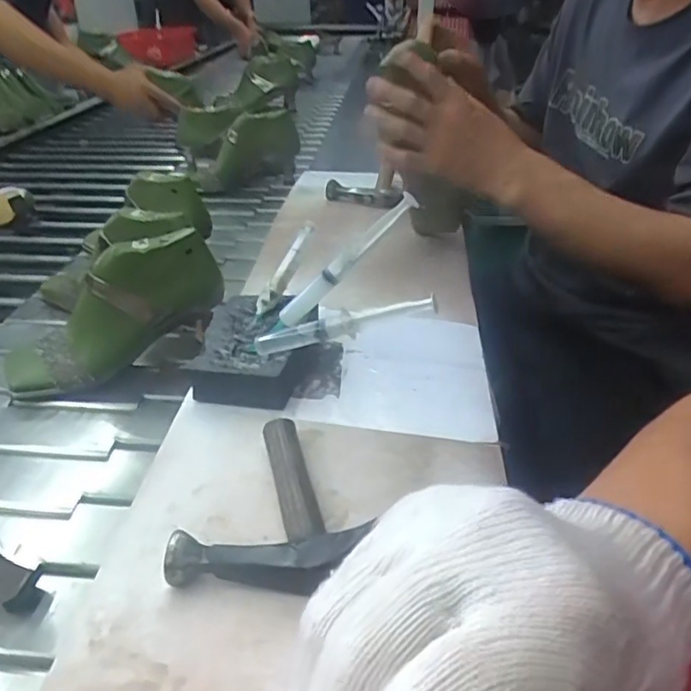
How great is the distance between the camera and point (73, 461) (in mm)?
509

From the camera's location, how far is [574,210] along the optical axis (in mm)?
617

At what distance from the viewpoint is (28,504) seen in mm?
470

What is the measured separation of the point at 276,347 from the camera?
483 millimetres

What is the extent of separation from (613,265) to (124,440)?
539mm

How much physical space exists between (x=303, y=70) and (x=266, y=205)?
1.38 meters

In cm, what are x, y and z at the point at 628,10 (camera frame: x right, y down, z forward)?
(35.4, -41.8, 74.4)

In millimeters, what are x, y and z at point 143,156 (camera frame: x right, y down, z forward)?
(-447, -417, 1317)

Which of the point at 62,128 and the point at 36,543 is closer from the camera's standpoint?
the point at 36,543

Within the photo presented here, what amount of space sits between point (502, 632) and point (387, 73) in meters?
0.59

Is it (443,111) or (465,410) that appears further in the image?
(443,111)

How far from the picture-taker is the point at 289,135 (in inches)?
44.28

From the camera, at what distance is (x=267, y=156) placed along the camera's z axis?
1.12m

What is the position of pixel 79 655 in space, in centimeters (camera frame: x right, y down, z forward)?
(-13.8, 16.2, 31.0)

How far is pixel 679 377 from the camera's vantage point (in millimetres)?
842

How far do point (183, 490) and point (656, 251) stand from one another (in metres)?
0.53

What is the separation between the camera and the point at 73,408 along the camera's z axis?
22.53 inches

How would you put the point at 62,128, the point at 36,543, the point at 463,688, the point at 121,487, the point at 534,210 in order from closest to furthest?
1. the point at 463,688
2. the point at 36,543
3. the point at 121,487
4. the point at 534,210
5. the point at 62,128

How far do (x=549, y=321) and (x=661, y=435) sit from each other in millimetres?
621

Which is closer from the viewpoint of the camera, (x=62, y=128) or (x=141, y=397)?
(x=141, y=397)

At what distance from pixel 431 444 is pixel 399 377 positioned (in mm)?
81

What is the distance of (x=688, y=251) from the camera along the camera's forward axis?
24.58 inches

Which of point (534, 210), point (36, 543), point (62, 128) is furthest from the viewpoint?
point (62, 128)
